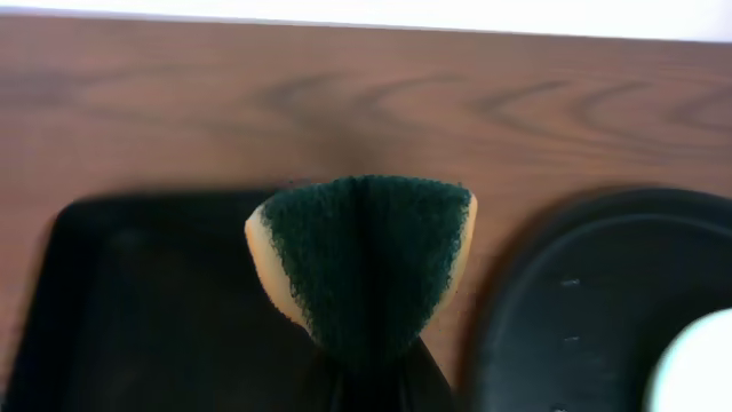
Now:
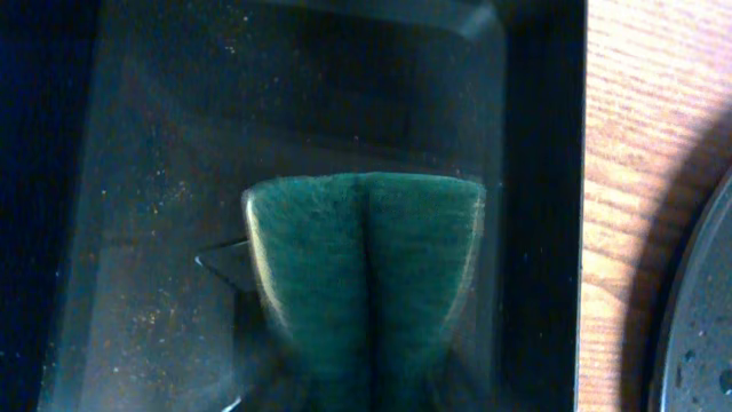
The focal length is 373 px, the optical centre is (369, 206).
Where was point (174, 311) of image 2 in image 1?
out of view
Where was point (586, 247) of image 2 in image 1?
hidden
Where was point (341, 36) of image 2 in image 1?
[240, 249]
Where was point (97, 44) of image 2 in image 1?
[99, 282]
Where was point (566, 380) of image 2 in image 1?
out of view
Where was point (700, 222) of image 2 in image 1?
[490, 326]
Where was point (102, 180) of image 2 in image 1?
[94, 364]
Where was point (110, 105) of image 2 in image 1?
[103, 317]
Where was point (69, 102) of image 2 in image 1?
[79, 320]
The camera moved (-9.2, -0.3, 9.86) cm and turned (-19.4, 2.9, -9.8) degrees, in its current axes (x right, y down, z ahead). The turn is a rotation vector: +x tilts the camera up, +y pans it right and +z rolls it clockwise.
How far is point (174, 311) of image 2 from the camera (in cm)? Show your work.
Match in image 1: out of view, so can't triangulate
Depth by eye ≈ 14.1 cm
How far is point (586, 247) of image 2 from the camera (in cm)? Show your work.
Match in image 1: hidden, so can't triangulate
Depth by eye ≈ 17.5 cm
